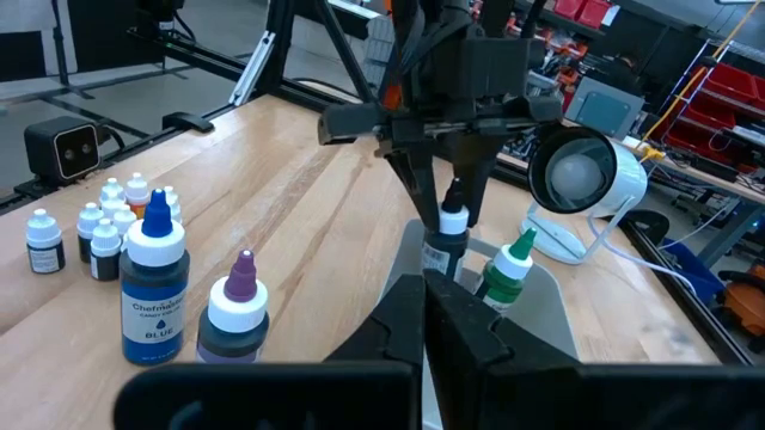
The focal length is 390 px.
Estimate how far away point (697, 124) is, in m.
3.507
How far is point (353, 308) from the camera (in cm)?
34.0
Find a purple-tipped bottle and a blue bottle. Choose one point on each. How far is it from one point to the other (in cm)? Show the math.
Purple-tipped bottle: pixel (234, 314), depth ≈ 18.3 cm
Blue bottle: pixel (155, 258), depth ≈ 20.4 cm
Difference in the image plane ≈ 5.6 cm
Depth difference = 20.4 - 18.3 = 2.1 cm
Distance = √(difference in the image plane² + depth difference²) = √(5.6² + 2.1²) = 6.0 cm
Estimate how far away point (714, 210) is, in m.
3.523
